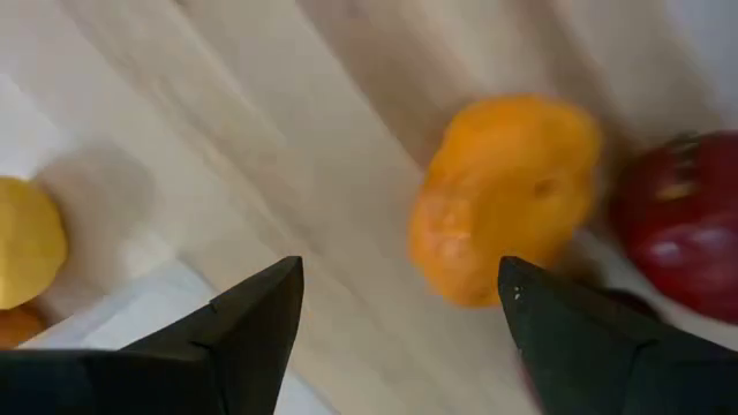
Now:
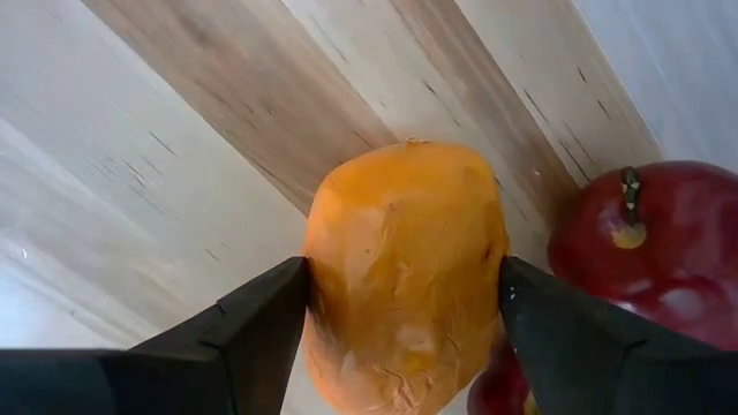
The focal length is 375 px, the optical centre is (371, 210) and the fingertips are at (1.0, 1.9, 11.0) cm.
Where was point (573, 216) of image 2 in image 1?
[634, 175]
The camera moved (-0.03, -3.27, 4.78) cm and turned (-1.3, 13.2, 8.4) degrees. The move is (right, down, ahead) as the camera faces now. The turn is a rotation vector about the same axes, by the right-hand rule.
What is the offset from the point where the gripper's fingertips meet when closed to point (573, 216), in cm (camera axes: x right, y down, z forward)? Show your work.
Same point in image 1: (634, 175)
Lens distortion: small
With the camera's turn undone = (634, 175) rotated by (1.3, -13.2, -8.4) degrees = (515, 143)
Disparity in y = 143 - 216 = -73 px
Pixels from centre = 143 - 210 = -67 px
Depth = (focal length * move down - pixels from centre * move ahead) / disparity = (375 * (-3.27) - (-67) * 4.78) / (-73) = (-1226.25 - (-320.26)) / (-73) = -905.99 / (-73) = 12.4 cm
Right of the camera = (x - centre x) * depth / focal length = (573 - 371) * 12.4 / 375 = 6.7 cm
Down from the camera = (y - centre y) * depth / focal length = (216 - 210) * 12.4 / 375 = 0.2 cm
From the fingertips = (right, down, depth) - fingertips = (6.7, 0.2, 12.4) - (1.0, 1.9, 11.0) = (5.7, -1.7, 1.4) cm
Would the fingertips close on that exact spot? no
